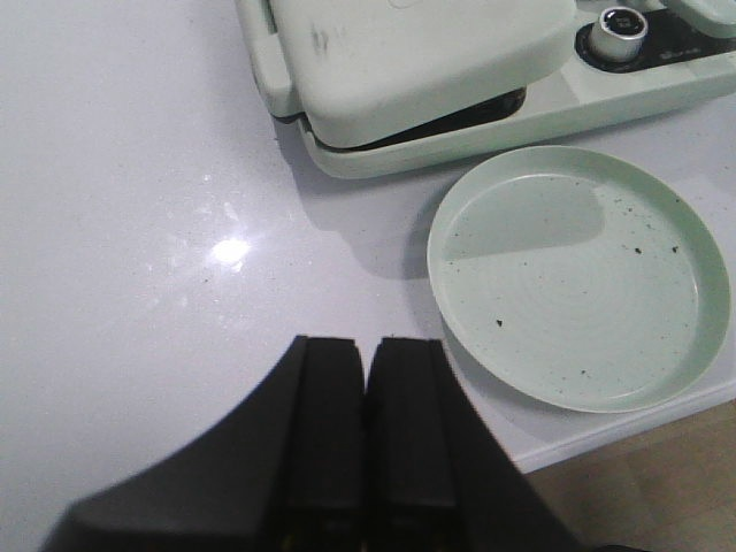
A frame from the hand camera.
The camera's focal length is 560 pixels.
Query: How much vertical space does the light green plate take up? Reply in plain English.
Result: In this pose, the height of the light green plate is 1.7 centimeters.
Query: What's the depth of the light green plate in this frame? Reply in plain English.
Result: In camera coordinates, the light green plate has a depth of 36.5 centimeters.
